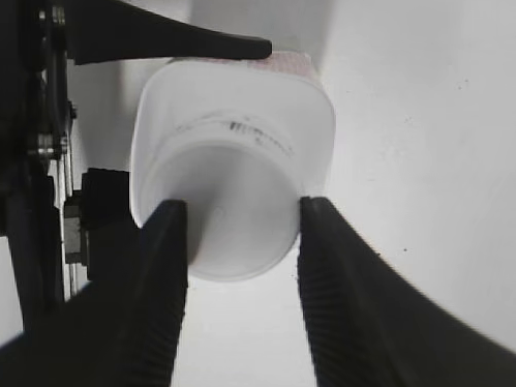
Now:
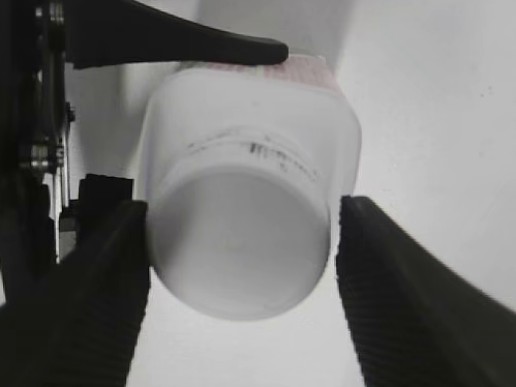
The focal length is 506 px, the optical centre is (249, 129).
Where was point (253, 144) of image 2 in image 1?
[233, 123]
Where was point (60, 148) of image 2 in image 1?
[64, 137]
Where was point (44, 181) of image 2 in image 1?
[50, 171]
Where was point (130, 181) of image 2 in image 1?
[128, 173]
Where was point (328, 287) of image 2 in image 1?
hidden
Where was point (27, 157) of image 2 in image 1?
[34, 145]
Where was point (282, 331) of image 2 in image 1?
[278, 318]
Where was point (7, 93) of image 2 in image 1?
[15, 87]
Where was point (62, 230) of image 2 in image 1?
[66, 216]
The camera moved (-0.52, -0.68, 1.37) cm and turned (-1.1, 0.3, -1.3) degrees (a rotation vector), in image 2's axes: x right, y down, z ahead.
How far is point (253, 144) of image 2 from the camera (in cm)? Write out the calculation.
Same point in image 1: (233, 123)
Lens distortion: small
Without the rotation = (233, 123) rotated by (1.1, -0.3, 1.3) degrees = (231, 113)
Shift in y = 113 - 144 = -31 px
Pixels from centre = 113 - 129 = -16 px
Depth = (focal length × move down - pixels from centre × move ahead) / shift = (506 × (-0.68) - (-16) × 1.37) / (-31) = (-344.08 - (-21.92)) / (-31) = -322.16 / (-31) = 10.4 cm
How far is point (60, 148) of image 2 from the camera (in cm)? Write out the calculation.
Same point in image 1: (64, 137)
Lens distortion: small
Without the rotation = (64, 137) rotated by (1.1, -0.3, 1.3) degrees = (61, 123)
Shift in y = 123 - 148 = -25 px
Pixels from centre = 123 - 129 = -6 px
Depth = (focal length × move down - pixels from centre × move ahead) / shift = (506 × (-0.68) - (-6) × 1.37) / (-25) = (-344.08 - (-8.22)) / (-25) = -335.86 / (-25) = 13.4 cm
